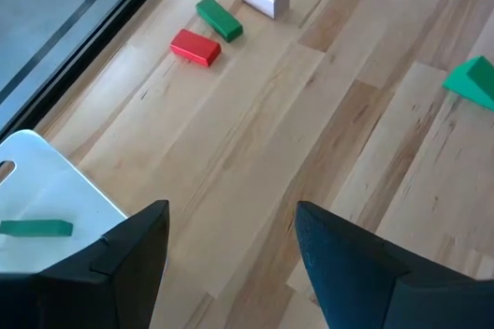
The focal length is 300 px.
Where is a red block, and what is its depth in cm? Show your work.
Location: (192, 45)
Endpoints: (190, 59), (200, 35)
Size in pixels = √((200 - 190)² + (59 - 35)²) = 26 px
Physical size ≈ 3.4 cm
Distance from the camera = focal length × physical size / size in pixels = 300 × 3.4 / 26 = 39.2 cm
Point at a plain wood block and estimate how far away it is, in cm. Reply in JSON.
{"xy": [270, 7], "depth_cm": 38.0}
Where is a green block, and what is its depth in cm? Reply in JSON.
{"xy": [212, 12], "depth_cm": 40.1}
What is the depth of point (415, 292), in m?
0.055
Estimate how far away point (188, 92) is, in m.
0.375
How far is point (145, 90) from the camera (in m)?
0.390
